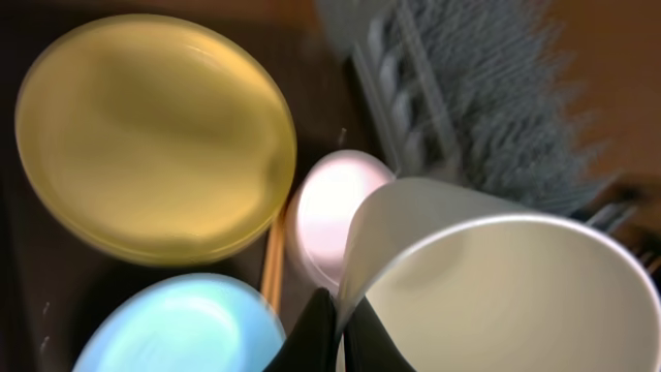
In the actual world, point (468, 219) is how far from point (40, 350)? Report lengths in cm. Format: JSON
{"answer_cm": 24.9}
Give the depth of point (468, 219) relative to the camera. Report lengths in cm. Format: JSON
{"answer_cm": 7.4}
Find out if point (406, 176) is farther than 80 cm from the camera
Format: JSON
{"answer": false}
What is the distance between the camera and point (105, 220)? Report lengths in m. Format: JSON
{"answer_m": 0.225}
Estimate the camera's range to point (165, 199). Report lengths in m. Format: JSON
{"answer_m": 0.250}
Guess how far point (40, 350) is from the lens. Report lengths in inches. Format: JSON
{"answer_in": 7.6}
